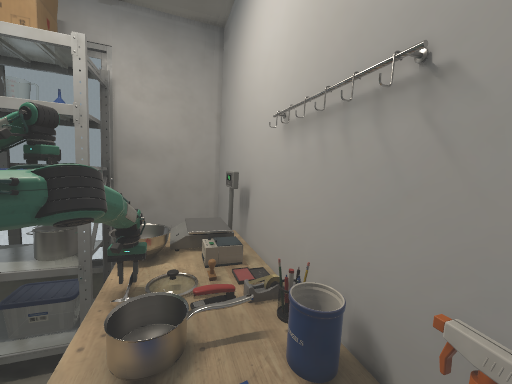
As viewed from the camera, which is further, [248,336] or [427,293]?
[248,336]

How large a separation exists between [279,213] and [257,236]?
296 millimetres

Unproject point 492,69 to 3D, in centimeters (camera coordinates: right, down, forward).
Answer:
(33.5, -17.4, 32.2)

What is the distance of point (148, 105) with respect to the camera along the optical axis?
1.939 meters

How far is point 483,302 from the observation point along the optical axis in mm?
328

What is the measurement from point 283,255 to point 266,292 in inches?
7.53

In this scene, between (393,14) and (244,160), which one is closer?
(393,14)

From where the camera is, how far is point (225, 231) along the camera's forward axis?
121.9 cm

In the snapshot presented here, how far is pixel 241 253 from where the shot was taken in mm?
1036

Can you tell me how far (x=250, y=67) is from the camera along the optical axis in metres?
1.347

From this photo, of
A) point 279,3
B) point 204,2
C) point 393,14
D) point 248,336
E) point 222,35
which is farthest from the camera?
point 222,35

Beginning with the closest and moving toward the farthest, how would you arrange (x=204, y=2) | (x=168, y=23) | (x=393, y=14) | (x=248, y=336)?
(x=393, y=14), (x=248, y=336), (x=204, y=2), (x=168, y=23)

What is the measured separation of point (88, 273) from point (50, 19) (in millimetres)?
1617

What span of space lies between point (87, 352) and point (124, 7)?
2330mm

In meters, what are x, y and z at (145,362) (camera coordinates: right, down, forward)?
(-0.223, 0.344, 0.459)

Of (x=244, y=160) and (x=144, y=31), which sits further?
(x=144, y=31)

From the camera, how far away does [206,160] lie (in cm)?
215.5

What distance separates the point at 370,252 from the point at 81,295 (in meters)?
1.688

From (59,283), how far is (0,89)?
1.461 m

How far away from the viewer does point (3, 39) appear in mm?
1327

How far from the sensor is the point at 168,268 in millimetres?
968

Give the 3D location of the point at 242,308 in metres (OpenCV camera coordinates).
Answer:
(-0.043, 0.368, 0.718)

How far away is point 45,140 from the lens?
27.27 inches
